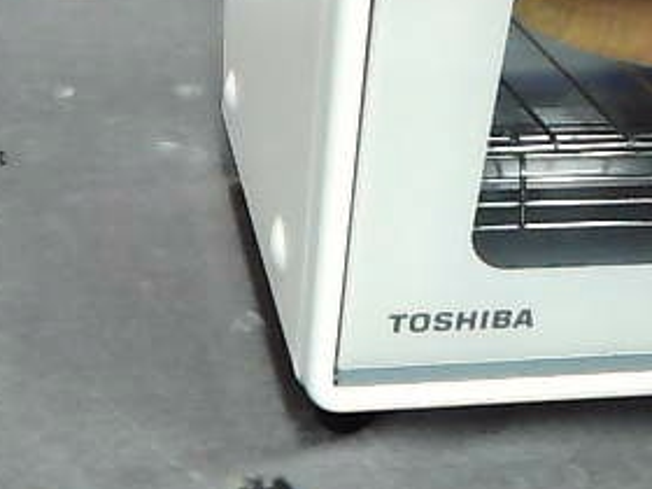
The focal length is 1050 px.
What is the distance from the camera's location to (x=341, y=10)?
24.1 cm

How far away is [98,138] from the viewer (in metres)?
0.502

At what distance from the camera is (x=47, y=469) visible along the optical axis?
30.2cm

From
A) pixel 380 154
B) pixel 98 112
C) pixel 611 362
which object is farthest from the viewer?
pixel 98 112

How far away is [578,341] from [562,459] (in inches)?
1.80

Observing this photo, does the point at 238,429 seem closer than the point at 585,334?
No

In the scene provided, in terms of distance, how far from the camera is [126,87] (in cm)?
56.0

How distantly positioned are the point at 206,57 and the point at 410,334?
35.4cm

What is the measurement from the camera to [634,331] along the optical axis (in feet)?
0.988

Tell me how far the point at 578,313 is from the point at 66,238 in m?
0.214

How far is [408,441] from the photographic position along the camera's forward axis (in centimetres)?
32.6

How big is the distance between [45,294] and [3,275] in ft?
0.070

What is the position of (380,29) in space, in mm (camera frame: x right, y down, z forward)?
(12, -48, 242)

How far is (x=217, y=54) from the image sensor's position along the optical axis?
1.999ft

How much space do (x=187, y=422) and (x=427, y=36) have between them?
147mm

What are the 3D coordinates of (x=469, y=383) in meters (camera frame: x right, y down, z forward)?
(0.040, 0.039, 0.296)

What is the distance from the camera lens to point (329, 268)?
0.275m

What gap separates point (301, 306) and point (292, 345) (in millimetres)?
18

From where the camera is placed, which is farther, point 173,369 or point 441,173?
point 173,369

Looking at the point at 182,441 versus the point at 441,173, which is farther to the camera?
the point at 182,441

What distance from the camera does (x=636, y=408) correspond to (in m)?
0.349

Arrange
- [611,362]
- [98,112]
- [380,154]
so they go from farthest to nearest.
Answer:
[98,112] → [611,362] → [380,154]

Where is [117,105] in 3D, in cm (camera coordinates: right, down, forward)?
(-10.6, -7.1, 53.7)
